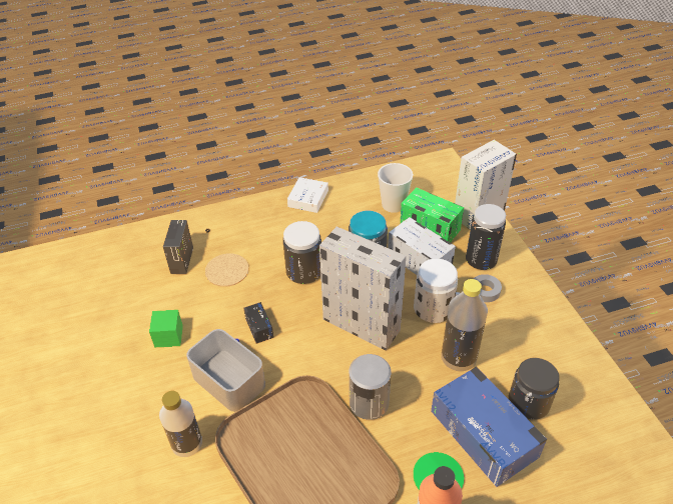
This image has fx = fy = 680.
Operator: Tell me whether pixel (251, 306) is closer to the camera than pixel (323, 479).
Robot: no
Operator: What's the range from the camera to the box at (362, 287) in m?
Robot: 1.27 meters
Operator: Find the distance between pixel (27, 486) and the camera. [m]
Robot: 1.17 meters
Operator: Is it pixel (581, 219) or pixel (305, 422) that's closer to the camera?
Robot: pixel (305, 422)
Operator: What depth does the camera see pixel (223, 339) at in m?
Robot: 1.33 meters
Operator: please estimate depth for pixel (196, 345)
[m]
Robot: 1.29 meters
